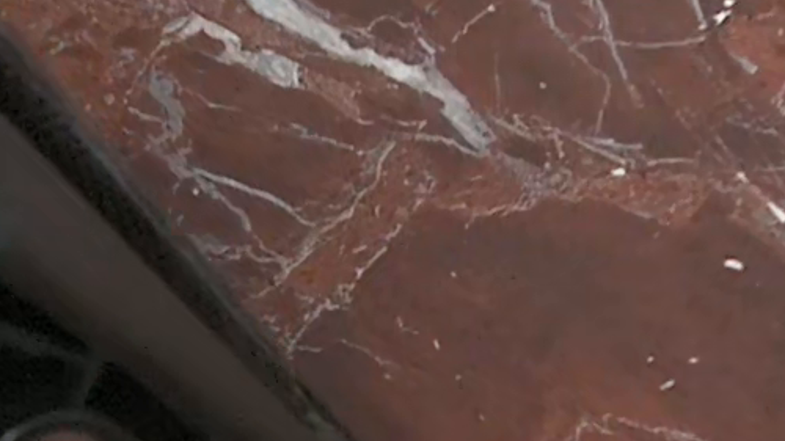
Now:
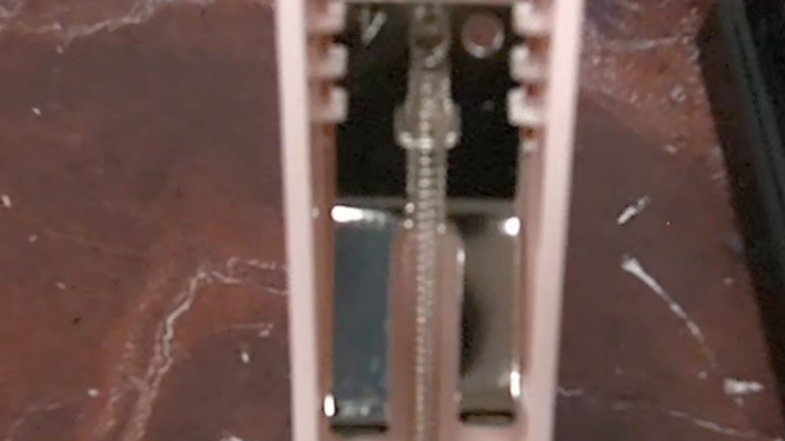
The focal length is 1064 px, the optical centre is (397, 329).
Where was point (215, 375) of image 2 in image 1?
out of view
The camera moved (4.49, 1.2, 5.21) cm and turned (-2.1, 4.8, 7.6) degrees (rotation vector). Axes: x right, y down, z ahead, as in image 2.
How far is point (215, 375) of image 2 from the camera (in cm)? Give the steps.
Match in image 1: out of view, so can't triangulate
Depth ≈ 13.3 cm
